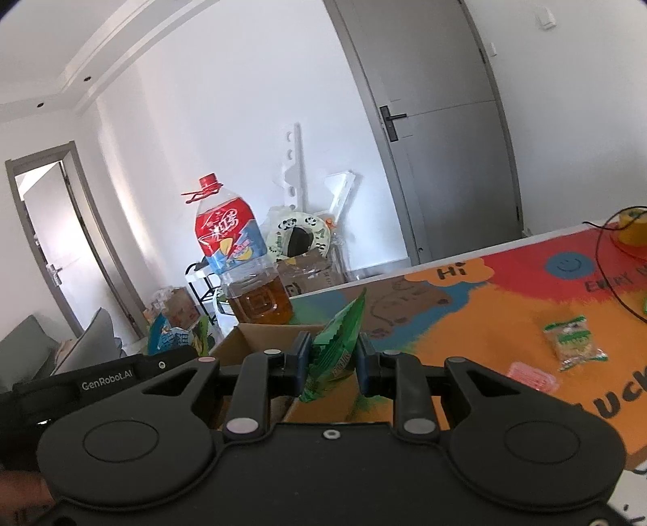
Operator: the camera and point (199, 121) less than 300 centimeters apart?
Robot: yes
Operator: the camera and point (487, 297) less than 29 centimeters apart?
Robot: no
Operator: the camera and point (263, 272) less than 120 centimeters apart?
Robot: yes
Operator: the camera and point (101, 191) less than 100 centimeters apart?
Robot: no
